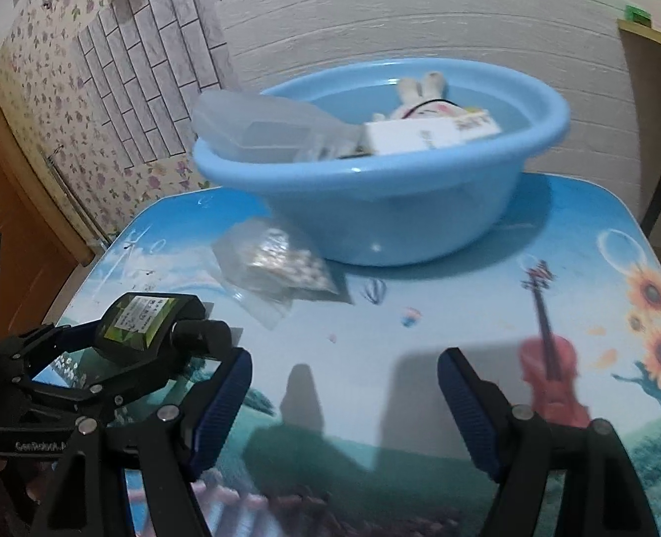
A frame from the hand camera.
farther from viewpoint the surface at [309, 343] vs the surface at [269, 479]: The surface at [309, 343].
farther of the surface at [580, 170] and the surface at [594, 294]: The surface at [580, 170].
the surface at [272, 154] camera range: 0.156 m.
